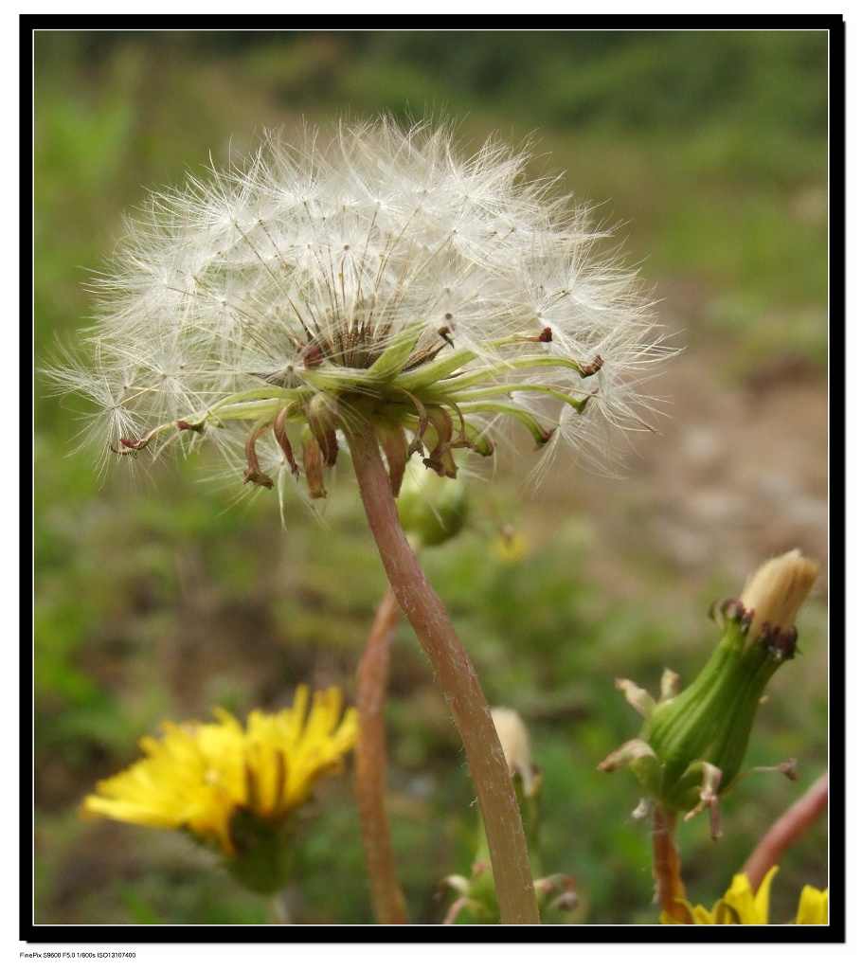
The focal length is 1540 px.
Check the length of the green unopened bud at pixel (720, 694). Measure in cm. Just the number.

2.4

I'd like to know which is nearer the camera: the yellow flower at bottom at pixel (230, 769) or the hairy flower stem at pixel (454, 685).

hairy flower stem

